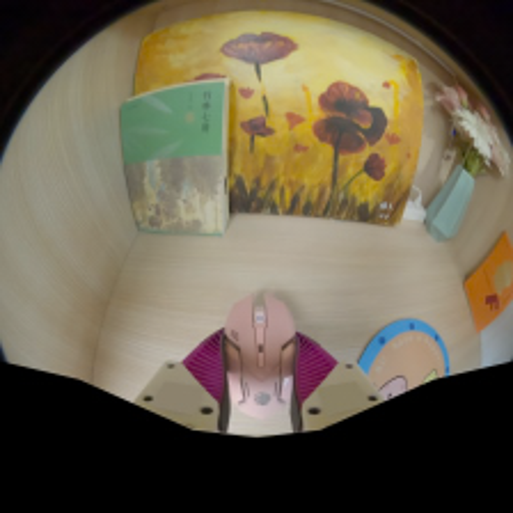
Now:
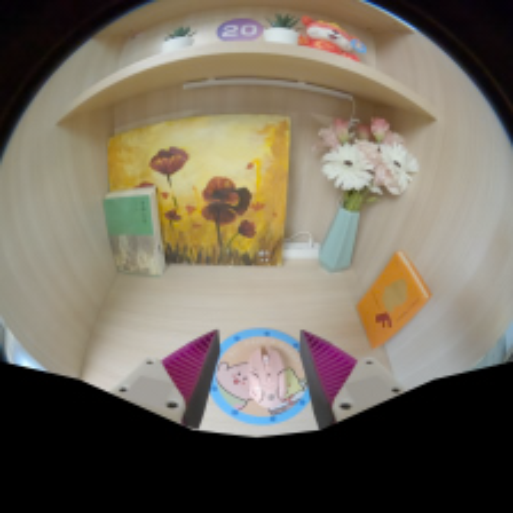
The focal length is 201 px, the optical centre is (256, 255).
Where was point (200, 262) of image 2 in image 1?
[293, 211]
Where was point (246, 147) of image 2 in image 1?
[380, 64]
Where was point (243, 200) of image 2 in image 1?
[377, 124]
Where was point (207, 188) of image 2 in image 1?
[327, 93]
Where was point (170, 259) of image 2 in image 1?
[238, 207]
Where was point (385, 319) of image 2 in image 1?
[494, 301]
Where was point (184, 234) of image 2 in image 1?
[274, 162]
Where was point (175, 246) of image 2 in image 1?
[252, 181]
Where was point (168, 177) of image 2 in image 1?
[257, 67]
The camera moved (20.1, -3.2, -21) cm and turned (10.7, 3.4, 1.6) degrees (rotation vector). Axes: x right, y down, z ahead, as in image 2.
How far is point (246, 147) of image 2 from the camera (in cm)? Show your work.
In image 1: (380, 64)
Lens distortion: too large to triangulate
Depth ≈ 40.8 cm
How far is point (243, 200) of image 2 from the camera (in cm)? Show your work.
In image 1: (377, 124)
Lens distortion: too large to triangulate
Depth ≈ 47.2 cm
